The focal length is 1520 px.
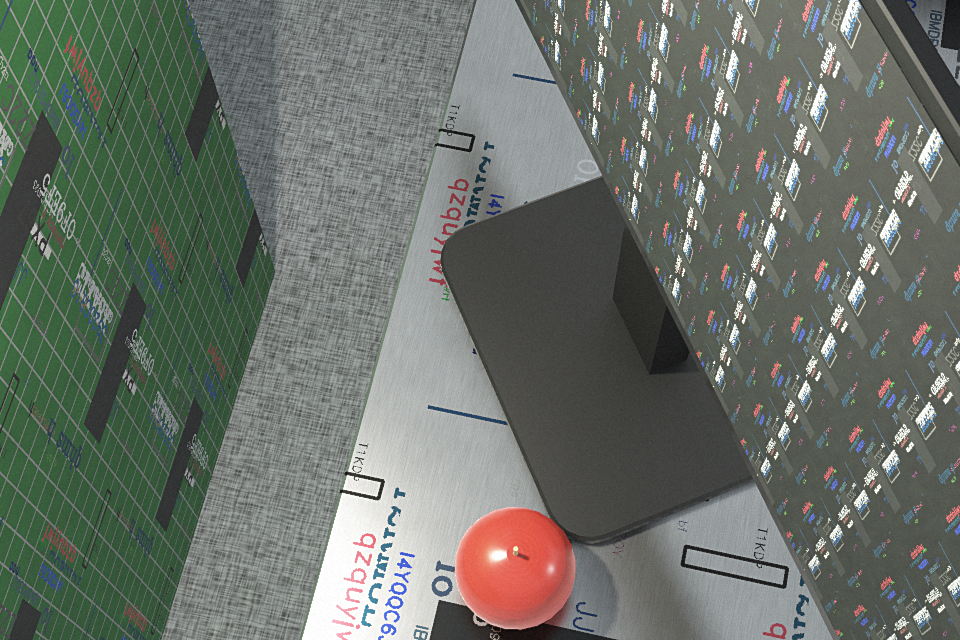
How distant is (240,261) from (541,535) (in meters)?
0.904

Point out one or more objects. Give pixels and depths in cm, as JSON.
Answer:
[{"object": "monitor", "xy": [765, 280], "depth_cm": 62.3}]

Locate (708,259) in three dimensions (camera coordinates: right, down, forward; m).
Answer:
(0.103, -0.027, 0.688)

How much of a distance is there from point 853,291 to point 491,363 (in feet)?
1.340

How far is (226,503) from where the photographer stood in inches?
67.64

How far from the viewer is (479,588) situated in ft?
2.712

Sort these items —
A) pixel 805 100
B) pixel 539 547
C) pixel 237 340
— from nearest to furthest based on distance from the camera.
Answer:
pixel 805 100 → pixel 539 547 → pixel 237 340

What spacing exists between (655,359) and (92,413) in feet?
1.935

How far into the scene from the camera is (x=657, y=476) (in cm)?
89.5

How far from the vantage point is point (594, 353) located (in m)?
0.926

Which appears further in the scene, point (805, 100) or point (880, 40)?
point (805, 100)

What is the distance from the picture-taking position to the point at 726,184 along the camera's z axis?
62.7 cm

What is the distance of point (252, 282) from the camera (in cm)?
173.5

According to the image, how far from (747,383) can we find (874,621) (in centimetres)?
12.1

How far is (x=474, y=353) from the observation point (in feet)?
3.077

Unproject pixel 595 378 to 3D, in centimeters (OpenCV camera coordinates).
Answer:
(7.0, 3.5, 92.0)

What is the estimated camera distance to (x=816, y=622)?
869 millimetres

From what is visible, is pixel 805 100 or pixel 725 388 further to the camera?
pixel 725 388
